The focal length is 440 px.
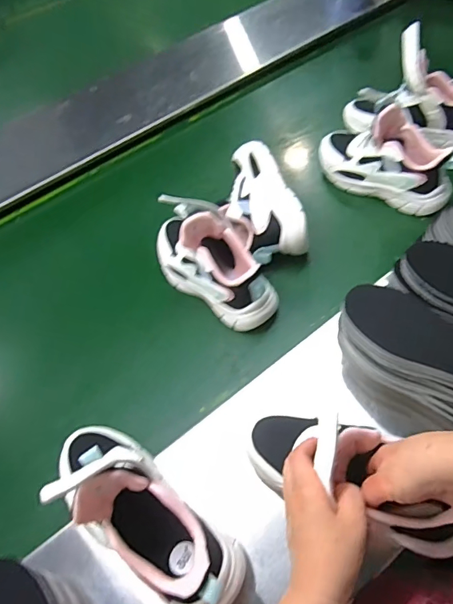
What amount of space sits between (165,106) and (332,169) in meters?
0.397

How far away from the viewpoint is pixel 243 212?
657 millimetres

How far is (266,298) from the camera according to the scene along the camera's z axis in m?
0.597

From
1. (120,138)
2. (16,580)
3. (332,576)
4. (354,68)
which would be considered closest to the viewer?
(332,576)

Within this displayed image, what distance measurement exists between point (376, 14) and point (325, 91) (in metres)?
0.270

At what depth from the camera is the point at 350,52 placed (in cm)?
101.5

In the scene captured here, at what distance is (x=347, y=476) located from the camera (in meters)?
0.388

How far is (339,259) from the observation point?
0.657 metres

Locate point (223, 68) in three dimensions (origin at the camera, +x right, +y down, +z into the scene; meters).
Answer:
(-0.002, -0.515, 0.999)

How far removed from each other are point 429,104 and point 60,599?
0.819m

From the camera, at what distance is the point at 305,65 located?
3.234ft

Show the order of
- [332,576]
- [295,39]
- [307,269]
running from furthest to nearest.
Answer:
[295,39], [307,269], [332,576]

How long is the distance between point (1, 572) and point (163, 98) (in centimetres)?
84.5

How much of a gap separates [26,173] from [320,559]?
87.5 centimetres

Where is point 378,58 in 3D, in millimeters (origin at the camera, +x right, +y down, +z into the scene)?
(360, -574, 1028)

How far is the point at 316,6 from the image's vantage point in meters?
1.123

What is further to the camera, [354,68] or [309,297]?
[354,68]

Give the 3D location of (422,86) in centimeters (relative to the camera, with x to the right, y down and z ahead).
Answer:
(31.8, -34.7, 69.6)

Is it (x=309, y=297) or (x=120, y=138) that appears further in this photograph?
(x=120, y=138)

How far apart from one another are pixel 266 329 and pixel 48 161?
0.592 meters

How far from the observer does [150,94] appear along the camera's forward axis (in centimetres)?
94.4

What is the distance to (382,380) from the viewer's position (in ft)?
1.578

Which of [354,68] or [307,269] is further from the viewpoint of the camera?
[354,68]
